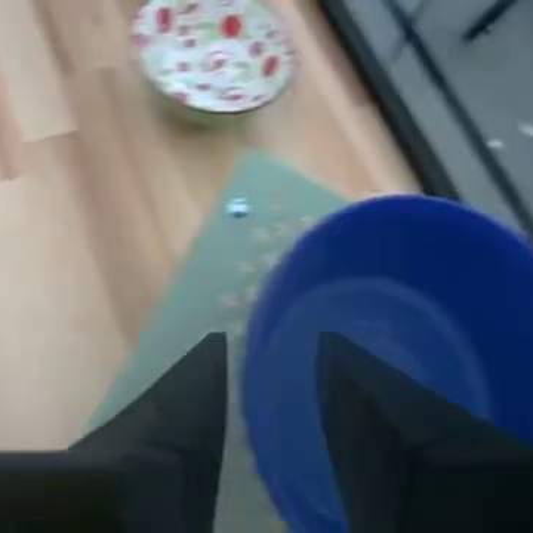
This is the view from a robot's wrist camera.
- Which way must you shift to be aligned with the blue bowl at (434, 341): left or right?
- Right, I think.
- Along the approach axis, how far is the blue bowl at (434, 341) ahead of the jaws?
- About 7.6 cm, forward only.
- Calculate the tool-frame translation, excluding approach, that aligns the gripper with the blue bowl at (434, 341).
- It's 7.2 cm to the right and 4.0 cm down.
